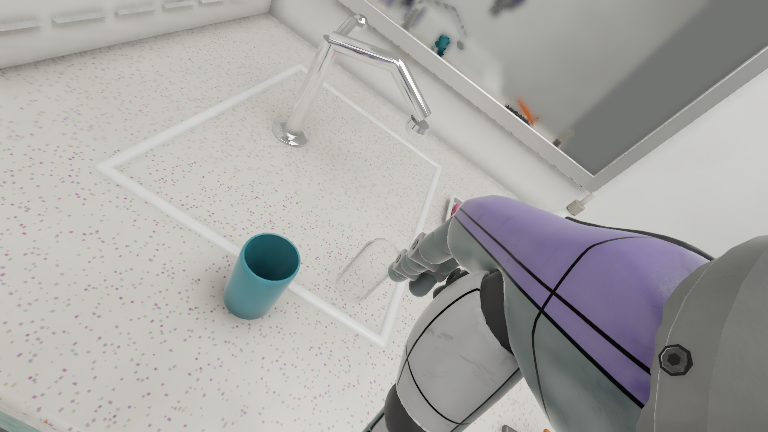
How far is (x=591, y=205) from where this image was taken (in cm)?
94.9

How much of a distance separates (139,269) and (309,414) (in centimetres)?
23.9

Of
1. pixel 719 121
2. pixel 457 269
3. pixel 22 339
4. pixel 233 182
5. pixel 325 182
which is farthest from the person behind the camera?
pixel 719 121

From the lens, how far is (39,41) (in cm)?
43.7

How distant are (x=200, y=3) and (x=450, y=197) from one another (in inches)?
25.20

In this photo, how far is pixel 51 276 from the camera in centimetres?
32.2

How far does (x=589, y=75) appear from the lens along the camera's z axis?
0.748 meters

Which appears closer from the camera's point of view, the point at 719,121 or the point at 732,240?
the point at 719,121

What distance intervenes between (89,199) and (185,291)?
15.1cm

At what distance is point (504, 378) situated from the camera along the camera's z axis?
0.274 ft

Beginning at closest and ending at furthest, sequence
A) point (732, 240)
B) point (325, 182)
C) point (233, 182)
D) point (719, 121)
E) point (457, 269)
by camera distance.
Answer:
point (457, 269) → point (233, 182) → point (325, 182) → point (719, 121) → point (732, 240)

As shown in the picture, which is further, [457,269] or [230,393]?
[230,393]

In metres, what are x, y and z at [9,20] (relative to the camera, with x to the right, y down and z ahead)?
(-0.435, -0.227, 0.395)

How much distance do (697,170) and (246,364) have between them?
3.449 ft

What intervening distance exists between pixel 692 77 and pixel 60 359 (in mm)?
1080

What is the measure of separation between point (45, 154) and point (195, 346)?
0.927 feet

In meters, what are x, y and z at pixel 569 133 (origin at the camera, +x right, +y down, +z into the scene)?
(0.452, -0.201, 0.829)

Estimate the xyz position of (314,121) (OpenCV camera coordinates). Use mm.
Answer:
(-143, -194, 699)

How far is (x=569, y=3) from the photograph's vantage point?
0.687m

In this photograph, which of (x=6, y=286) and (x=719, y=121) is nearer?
(x=6, y=286)

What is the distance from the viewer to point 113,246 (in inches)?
14.38

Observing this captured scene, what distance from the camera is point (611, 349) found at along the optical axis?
53mm

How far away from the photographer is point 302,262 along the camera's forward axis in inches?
18.75
